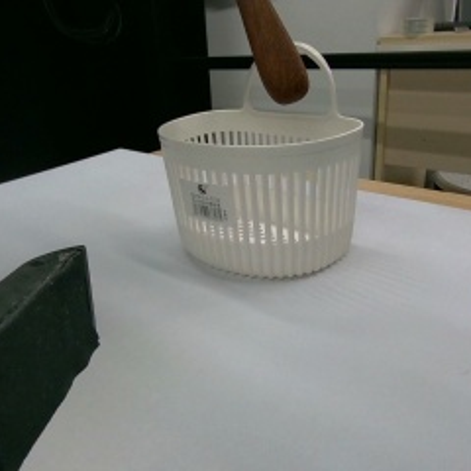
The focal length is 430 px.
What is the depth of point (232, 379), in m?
0.226
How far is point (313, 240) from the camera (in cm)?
30.2
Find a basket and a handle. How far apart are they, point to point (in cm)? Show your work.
Basket: at (261, 191), depth: about 27.8 cm
Handle: at (273, 44), depth: about 26.5 cm
Gap in the image plane: about 9.1 cm
Depth gap = 27.8 - 26.5 = 1.3 cm
Total distance = sqrt(gap in the image plane^2 + depth gap^2) = sqrt(9.1^2 + 1.3^2) = 9.2 cm
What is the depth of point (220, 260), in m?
0.317
